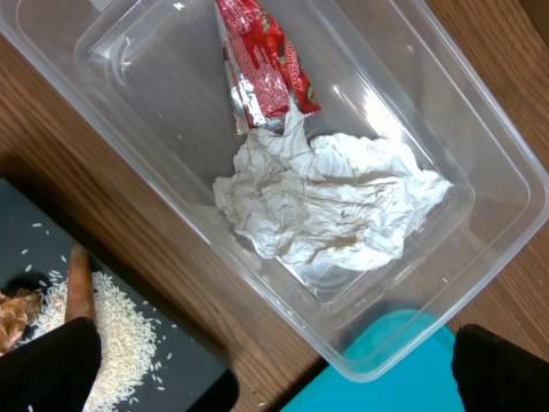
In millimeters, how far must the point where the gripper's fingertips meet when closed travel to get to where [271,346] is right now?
262

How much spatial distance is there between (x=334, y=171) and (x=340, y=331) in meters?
0.146

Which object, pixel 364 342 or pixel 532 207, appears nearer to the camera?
pixel 532 207

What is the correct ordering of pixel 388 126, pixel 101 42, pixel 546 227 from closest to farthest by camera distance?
pixel 101 42
pixel 388 126
pixel 546 227

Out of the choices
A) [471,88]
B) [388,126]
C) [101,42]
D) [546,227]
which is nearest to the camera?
[471,88]

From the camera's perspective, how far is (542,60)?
33.6 cm

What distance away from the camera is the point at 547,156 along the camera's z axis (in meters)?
0.348

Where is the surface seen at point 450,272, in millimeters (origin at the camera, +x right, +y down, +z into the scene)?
(165, 63, 345)

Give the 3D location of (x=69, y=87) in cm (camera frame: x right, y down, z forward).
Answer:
(-11.2, -6.5, 20.3)

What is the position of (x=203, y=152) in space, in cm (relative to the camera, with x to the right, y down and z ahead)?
(-5.9, -4.4, 30.7)

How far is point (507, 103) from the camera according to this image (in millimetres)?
337

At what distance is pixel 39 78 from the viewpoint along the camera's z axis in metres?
0.290

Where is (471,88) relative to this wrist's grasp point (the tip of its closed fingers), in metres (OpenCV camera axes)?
(0.122, -0.107, 0.133)

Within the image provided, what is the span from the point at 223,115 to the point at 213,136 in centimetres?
2.0

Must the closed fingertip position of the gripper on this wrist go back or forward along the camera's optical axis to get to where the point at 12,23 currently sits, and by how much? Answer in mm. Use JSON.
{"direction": "forward", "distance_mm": 101}

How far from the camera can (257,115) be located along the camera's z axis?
11.20 inches

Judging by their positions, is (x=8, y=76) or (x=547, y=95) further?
(x=547, y=95)

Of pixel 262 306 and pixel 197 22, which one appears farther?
pixel 262 306

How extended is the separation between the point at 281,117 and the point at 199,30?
0.322 ft

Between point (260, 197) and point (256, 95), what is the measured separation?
0.076 meters

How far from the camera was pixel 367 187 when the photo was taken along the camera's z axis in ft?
0.982

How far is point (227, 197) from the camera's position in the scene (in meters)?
0.286

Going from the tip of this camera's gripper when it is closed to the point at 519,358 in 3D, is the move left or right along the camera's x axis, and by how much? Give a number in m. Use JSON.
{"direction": "right", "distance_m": 0.048}

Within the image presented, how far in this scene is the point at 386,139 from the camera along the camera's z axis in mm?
313

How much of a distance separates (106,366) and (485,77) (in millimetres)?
422

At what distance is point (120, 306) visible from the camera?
31.5 cm

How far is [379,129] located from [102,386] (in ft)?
1.077
